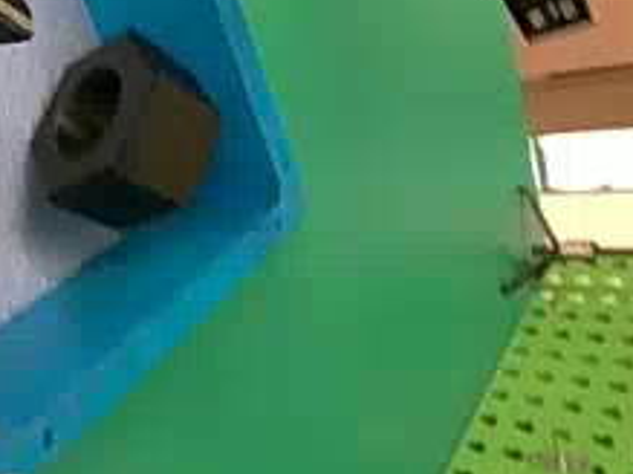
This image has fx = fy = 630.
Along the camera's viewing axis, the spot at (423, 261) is 738 mm out.
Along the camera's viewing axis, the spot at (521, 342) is 963 mm out.
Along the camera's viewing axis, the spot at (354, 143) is 622 mm out.
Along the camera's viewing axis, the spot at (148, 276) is 328 mm out.
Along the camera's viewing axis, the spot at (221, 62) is 342 mm out.
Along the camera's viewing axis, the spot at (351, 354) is 612 mm out.
